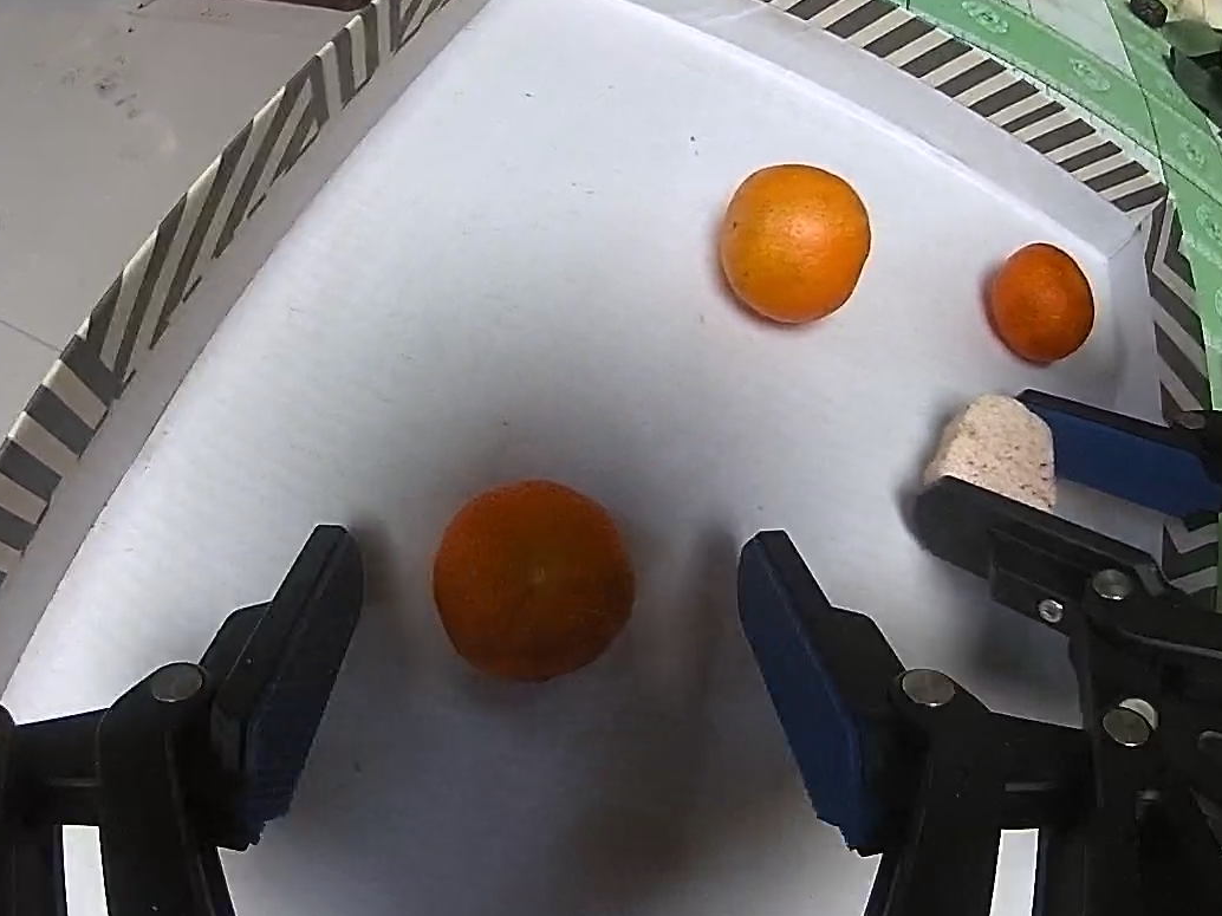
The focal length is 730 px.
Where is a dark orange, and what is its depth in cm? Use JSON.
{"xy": [534, 597], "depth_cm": 10.3}
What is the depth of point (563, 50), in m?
0.190
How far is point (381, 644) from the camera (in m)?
0.120
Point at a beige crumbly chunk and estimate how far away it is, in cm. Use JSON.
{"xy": [992, 452], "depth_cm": 13.3}
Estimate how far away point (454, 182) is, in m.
0.165
